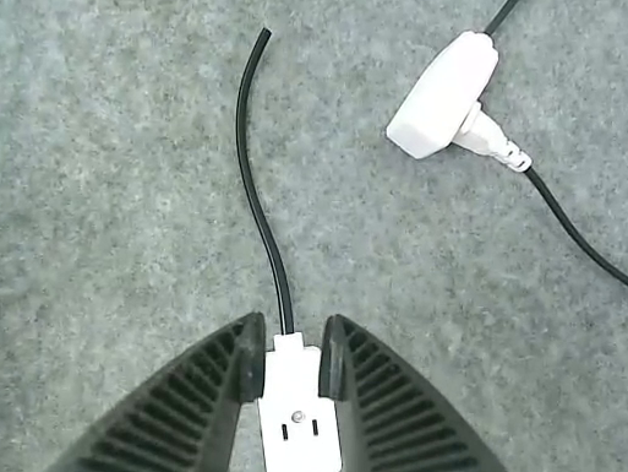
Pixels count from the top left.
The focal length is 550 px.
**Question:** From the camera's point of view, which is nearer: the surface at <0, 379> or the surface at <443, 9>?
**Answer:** surface at <0, 379>

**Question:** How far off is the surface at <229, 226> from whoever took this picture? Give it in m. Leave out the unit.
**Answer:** 0.232

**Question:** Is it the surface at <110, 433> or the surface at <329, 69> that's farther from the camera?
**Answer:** surface at <329, 69>

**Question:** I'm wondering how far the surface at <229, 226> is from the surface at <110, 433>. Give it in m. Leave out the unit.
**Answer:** 0.146

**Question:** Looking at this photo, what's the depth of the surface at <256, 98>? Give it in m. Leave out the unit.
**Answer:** 0.237

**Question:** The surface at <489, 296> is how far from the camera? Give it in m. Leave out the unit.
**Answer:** 0.248

